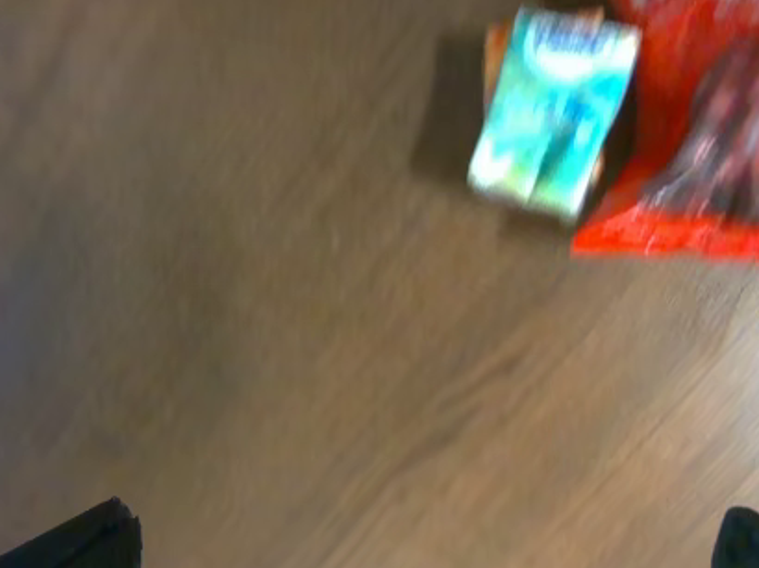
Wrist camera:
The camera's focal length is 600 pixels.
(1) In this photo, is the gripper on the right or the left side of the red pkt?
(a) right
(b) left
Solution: b
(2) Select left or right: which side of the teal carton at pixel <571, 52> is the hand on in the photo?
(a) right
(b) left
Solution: b
